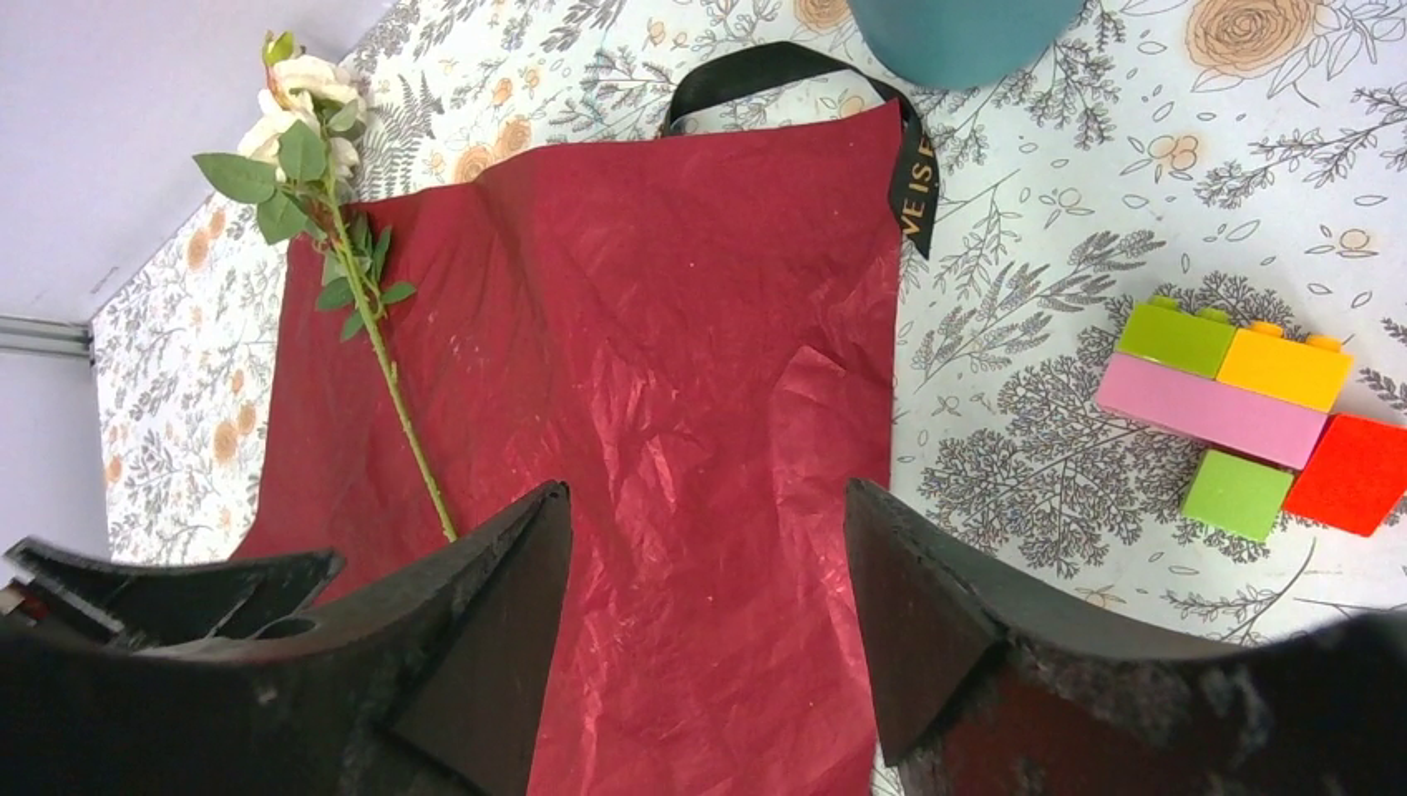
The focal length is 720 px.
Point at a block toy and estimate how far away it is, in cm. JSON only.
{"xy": [1238, 490], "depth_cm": 23.9}
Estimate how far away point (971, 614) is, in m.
0.079
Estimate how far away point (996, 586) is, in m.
0.088
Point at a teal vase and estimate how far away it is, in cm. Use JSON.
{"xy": [949, 42], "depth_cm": 28.5}
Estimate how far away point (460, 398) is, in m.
0.467
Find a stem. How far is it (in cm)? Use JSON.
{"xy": [344, 241], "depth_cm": 52.1}
